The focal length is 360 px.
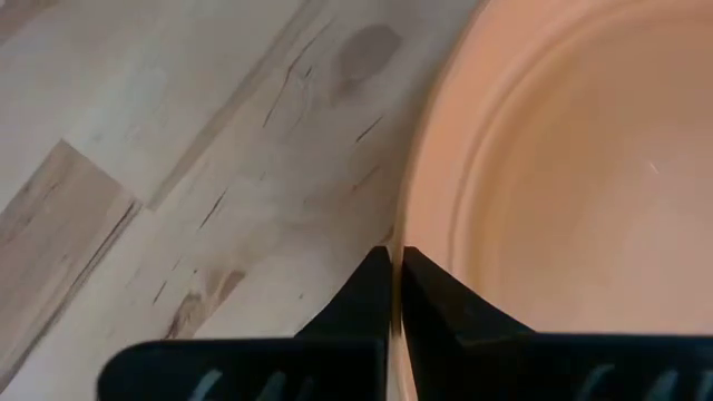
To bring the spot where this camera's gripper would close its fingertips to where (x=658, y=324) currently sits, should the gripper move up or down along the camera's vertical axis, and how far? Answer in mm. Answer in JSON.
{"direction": "down", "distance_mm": 31}

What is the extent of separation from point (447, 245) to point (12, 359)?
0.571 feet

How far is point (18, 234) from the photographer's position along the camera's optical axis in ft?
0.442

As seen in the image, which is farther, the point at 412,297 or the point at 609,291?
the point at 609,291

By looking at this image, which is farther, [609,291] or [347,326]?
[609,291]

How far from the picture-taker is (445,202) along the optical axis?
0.434ft

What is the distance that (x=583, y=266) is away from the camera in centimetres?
14.0

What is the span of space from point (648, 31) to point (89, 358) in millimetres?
248

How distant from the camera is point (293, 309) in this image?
144mm

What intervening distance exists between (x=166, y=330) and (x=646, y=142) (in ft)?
0.658

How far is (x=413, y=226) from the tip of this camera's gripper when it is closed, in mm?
25

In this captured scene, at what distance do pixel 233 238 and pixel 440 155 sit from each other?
0.084m

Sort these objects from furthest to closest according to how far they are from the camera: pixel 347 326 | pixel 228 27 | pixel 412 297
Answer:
pixel 228 27
pixel 412 297
pixel 347 326

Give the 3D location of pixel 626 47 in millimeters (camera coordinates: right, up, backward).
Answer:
(98, 57, -132)

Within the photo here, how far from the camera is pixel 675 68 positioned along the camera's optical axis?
0.135 metres

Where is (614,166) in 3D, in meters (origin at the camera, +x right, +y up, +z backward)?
(0.097, 0.014, -0.137)

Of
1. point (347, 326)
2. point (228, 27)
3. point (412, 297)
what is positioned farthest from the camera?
point (228, 27)

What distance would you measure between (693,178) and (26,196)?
255 millimetres

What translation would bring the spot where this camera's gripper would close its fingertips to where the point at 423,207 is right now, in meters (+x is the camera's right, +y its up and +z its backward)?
(0.012, 0.016, -0.022)

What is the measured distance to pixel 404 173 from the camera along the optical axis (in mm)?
137

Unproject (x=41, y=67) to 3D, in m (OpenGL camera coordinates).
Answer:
(-0.114, 0.048, -0.128)

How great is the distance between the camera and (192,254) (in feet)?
0.456

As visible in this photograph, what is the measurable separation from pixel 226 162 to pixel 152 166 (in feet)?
0.091

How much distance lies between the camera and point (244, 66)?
0.131 meters

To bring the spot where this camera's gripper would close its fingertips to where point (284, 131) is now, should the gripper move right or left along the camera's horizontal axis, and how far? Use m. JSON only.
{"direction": "left", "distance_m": 0.039}

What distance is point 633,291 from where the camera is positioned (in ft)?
0.468

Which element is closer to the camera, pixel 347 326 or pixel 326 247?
pixel 347 326
